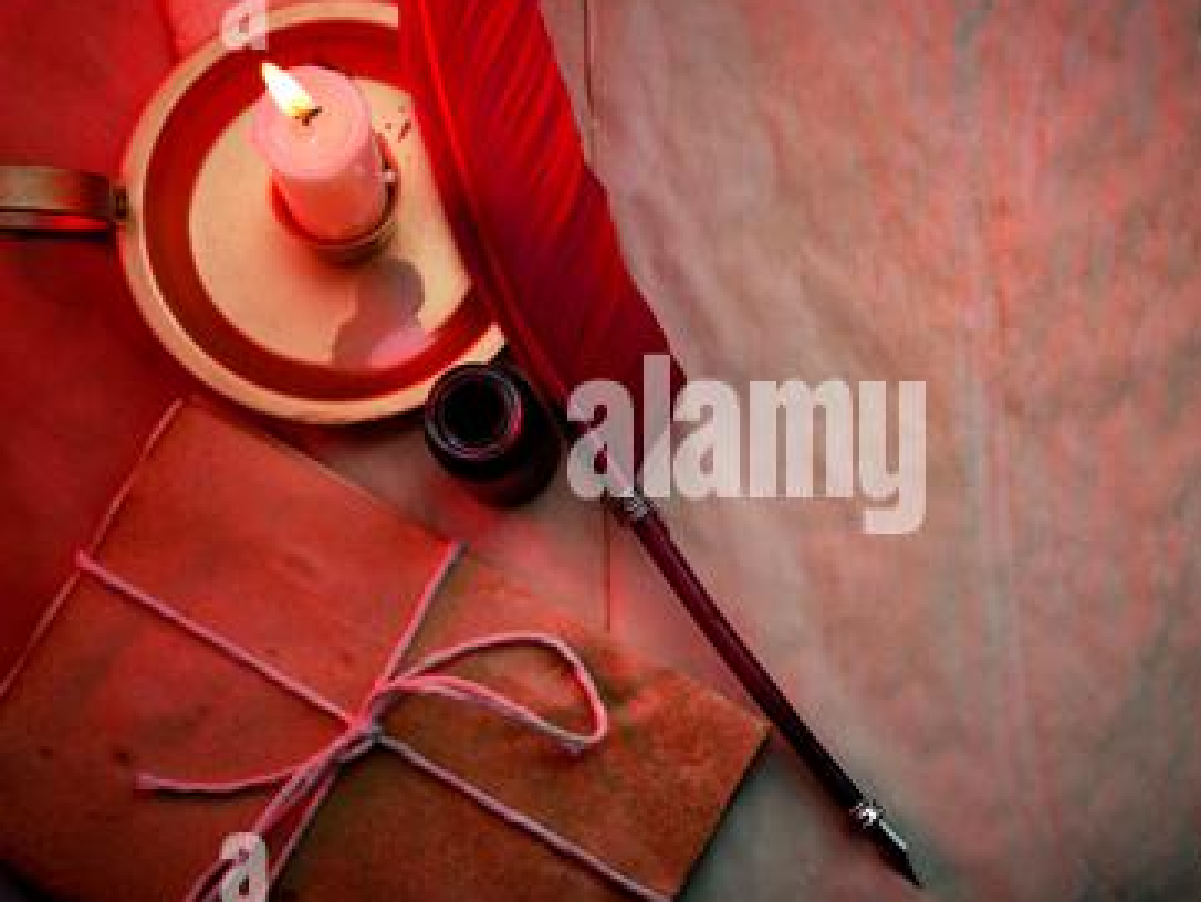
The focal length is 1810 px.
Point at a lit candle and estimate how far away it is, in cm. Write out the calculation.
Pixel: (320, 150)
Opposite edges: (273, 64), (356, 237)
Apparent size = √((356 - 273)² + (237 - 64)²) = 192 px
Real size ≈ 4.5 cm
Depth = focal length × real size / apparent size = 1810 × 4.5 / 192 = 42.4 cm
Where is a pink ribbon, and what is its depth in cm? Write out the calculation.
Pixel: (369, 737)
Opposite edges: (137, 777), (595, 744)
Apparent size = √((595 - 137)² + (777 - 744)²) = 459 px
Real size ≈ 11.3 cm
Depth = focal length × real size / apparent size = 1810 × 11.3 / 459 = 44.6 cm
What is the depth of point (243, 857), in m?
0.44
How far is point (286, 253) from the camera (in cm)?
45.5
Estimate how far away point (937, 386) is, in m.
0.48
